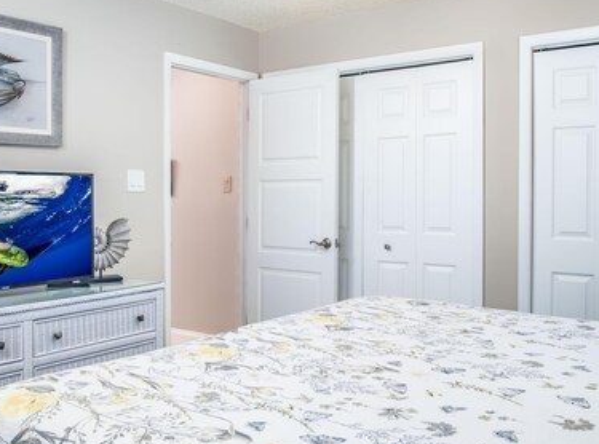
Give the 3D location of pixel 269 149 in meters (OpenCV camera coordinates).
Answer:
(-0.21, -0.51, 4.41)

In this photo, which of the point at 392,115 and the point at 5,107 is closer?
the point at 5,107

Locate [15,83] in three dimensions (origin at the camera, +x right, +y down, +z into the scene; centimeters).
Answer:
(-141, -69, 314)

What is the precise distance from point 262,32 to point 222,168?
42.2 inches

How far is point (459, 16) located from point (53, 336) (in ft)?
9.32

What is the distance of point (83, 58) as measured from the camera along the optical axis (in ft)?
11.4

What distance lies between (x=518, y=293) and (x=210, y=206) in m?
2.48

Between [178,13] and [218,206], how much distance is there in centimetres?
154

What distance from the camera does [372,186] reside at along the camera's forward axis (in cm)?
409

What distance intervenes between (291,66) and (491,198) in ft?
5.64

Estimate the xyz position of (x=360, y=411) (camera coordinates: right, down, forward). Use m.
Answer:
(0.13, 0.39, 1.29)

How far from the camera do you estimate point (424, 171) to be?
3874mm

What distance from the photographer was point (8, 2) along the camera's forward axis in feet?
10.3

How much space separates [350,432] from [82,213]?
2.39m

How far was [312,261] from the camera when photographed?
416cm

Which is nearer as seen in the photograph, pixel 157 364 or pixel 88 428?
pixel 88 428

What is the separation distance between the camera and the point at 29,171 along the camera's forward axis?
298cm

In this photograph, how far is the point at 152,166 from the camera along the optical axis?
3822 millimetres

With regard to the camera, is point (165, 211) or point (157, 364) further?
point (165, 211)

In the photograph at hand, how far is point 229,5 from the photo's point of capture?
3.96 meters

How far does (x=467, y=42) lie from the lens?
370 centimetres

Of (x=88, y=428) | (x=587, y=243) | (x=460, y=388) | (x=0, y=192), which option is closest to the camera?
(x=88, y=428)

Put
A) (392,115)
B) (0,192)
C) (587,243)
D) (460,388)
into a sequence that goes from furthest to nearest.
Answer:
(392,115) > (587,243) > (0,192) > (460,388)
